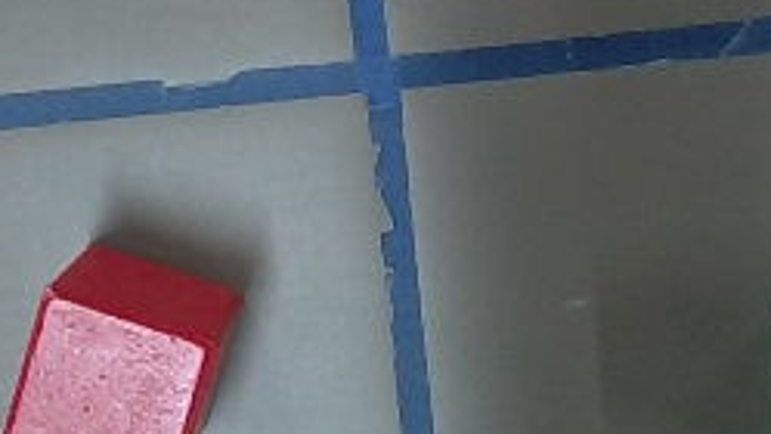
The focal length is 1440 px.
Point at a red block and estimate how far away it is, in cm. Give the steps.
Location: (131, 333)
Opposite edges: (32, 339), (209, 396)
Apparent size = sqrt((209 - 32)^2 + (396 - 339)^2) = 186 px
Real size: about 4.9 cm
Depth = focal length * real size / apparent size = 1440 * 4.9 / 186 = 37.9 cm
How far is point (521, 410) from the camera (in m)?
0.432
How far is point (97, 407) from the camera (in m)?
0.382
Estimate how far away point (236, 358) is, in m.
0.433
